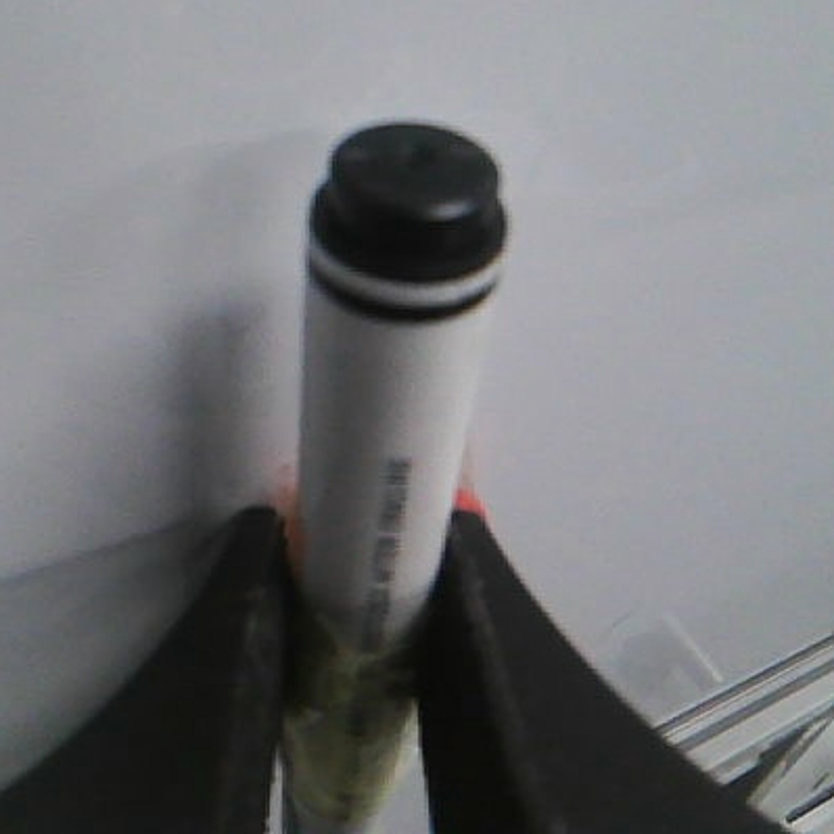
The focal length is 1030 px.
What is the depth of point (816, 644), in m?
0.32
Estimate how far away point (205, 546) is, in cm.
11.9
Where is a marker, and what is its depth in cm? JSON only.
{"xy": [406, 212], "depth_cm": 6.9}
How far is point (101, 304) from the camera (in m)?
0.09
